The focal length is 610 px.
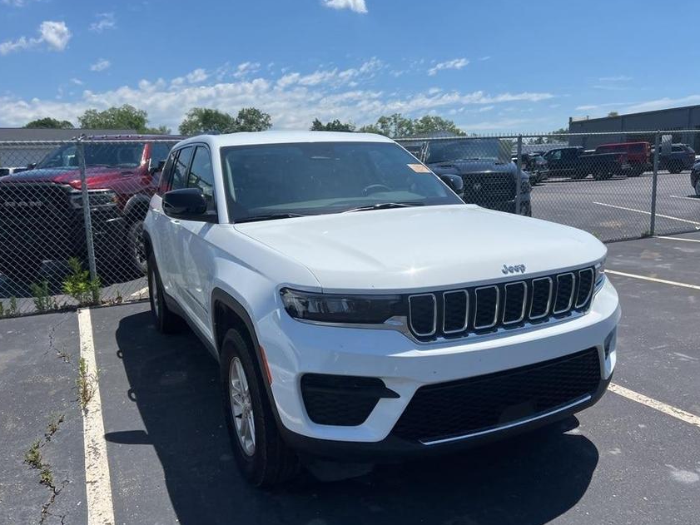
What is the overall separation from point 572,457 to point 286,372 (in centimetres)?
181

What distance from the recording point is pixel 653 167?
11.1 metres

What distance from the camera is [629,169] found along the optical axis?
67.7 ft

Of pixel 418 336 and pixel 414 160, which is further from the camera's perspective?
pixel 414 160

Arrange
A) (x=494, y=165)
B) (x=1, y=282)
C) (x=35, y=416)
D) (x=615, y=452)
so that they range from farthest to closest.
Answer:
(x=494, y=165) → (x=1, y=282) → (x=35, y=416) → (x=615, y=452)

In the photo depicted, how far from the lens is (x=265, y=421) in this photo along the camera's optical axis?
2.91 meters

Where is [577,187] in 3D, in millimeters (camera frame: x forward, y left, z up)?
(20084, -7404, 2441)

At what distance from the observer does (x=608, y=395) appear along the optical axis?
4.23 metres

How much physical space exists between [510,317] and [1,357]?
4770 millimetres

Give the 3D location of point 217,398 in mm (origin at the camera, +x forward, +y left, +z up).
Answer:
(4404, 951, -980)

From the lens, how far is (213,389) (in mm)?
4564

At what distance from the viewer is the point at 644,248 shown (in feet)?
33.0

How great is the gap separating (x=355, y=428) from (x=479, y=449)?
123 centimetres

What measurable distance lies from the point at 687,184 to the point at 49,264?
20.4 m

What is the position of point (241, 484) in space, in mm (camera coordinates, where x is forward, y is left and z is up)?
(3259, 575, -1182)

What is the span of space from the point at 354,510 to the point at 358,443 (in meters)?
0.60

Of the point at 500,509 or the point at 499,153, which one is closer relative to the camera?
the point at 500,509

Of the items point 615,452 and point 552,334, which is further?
point 615,452

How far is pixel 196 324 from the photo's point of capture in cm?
433

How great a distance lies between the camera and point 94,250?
7.72 m

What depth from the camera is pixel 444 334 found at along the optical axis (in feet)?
8.72

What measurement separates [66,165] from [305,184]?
6.46 meters

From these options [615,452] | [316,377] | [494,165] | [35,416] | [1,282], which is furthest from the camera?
[494,165]
